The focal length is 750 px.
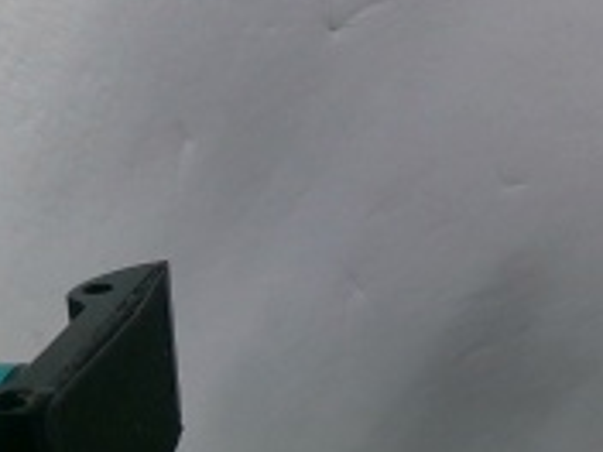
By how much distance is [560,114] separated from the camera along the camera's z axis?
5.11 inches

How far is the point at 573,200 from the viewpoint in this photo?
132 millimetres

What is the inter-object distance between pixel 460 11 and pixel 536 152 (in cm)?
2.8

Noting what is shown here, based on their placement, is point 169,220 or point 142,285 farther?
point 169,220

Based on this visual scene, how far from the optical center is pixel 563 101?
129mm

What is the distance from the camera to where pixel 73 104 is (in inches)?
5.90

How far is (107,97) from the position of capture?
148mm

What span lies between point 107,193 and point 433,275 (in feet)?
0.218

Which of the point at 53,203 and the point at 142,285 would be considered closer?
the point at 142,285

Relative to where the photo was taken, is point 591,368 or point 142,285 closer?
point 142,285

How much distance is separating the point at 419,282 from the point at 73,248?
7.1 centimetres

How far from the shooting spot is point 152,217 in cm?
15.2

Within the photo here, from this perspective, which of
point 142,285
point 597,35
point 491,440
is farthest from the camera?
point 491,440

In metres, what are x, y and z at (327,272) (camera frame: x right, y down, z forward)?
(0.005, 0.009, 0.146)

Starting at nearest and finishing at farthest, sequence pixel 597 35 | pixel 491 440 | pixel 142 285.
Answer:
pixel 142 285 → pixel 597 35 → pixel 491 440

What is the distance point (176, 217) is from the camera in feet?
0.493

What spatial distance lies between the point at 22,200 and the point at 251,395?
62mm

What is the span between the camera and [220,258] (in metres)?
0.150

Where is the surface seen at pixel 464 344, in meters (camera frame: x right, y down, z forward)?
(0.032, 0.023, 0.143)

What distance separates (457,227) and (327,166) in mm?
27

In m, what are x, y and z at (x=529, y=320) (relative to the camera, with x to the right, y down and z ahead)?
(0.044, 0.018, 0.139)

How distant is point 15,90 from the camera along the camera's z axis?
152 millimetres
